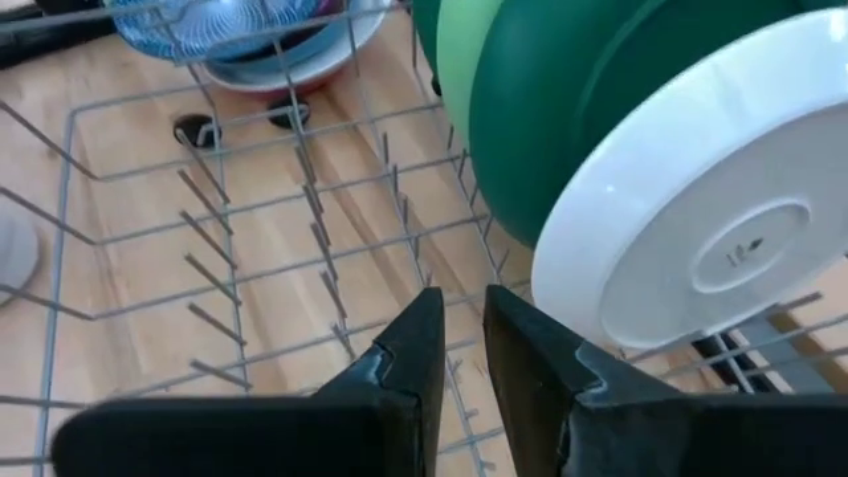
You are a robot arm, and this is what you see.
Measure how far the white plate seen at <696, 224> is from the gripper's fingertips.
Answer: 150 mm.
